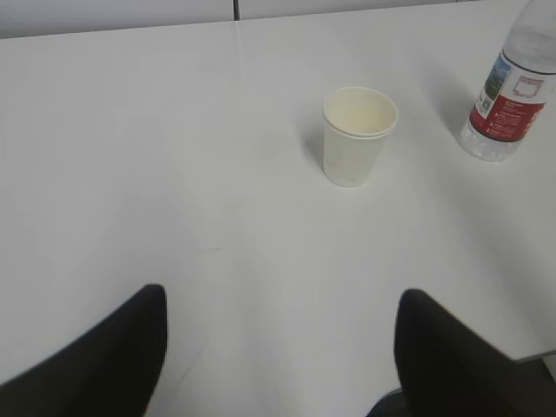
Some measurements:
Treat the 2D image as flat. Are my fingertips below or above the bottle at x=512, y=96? In the 2D image, the fingertips are below the bottle at x=512, y=96.
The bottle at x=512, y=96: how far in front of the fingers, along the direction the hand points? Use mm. The approach depth from the fingertips to the bottle at x=512, y=96 is about 327 millimetres.
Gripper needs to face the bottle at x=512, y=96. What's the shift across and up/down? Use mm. The end effector points straight at the bottle at x=512, y=96 after shifting 224 millimetres right and 10 millimetres up.
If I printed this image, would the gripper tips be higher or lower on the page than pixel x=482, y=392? The gripper tips are higher in the image.
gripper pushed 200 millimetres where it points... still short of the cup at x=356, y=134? yep
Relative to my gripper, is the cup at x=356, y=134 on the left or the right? With respect to the fingers, the cup at x=356, y=134 is located on the right.
